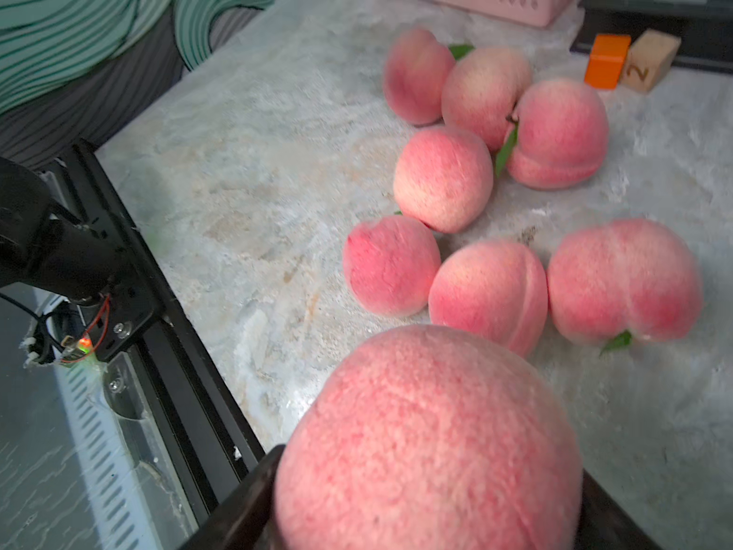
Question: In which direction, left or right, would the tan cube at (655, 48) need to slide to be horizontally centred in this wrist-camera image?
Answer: left

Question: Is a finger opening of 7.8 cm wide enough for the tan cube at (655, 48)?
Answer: yes

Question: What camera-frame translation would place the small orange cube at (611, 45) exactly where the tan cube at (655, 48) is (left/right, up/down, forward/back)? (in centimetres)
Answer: 3.0 cm to the right, 1.0 cm down and 1.2 cm back

